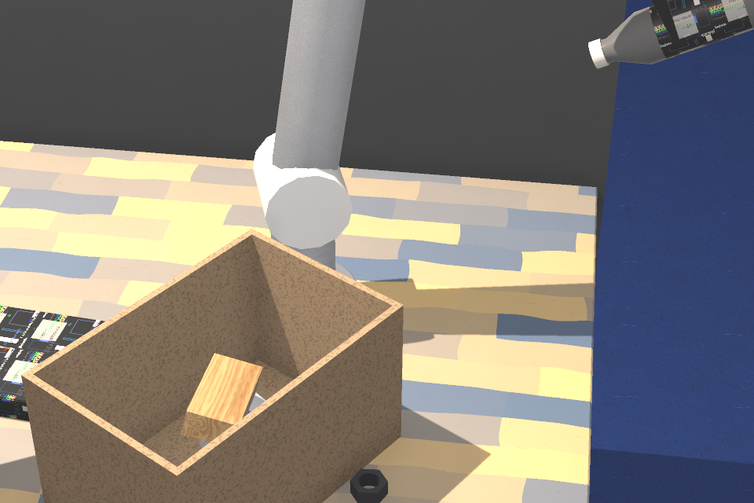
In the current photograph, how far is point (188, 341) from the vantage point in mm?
1471

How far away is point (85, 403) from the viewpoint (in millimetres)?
1381

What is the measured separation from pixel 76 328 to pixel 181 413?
17.0cm

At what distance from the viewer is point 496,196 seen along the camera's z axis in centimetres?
185.4

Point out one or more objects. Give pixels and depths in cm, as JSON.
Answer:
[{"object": "block", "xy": [221, 398], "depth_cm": 134.2}]

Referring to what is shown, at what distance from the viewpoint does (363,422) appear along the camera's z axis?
4.653 ft

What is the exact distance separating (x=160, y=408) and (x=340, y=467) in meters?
0.201

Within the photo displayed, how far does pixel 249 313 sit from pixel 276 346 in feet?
0.158

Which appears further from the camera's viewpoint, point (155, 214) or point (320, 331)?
point (155, 214)

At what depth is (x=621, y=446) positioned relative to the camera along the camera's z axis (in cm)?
276.0

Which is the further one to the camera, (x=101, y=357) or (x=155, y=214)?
(x=155, y=214)

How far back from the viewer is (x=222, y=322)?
150.5 cm

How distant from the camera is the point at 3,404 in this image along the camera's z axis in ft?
4.927

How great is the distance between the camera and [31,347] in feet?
5.127

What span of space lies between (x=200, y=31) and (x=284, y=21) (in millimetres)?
110

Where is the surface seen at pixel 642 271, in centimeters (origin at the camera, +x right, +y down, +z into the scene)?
(58.5, 4.4, 321.3)

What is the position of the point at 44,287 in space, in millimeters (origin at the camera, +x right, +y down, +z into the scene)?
(-387, 42, 1694)

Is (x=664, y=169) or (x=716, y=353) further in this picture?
(x=664, y=169)
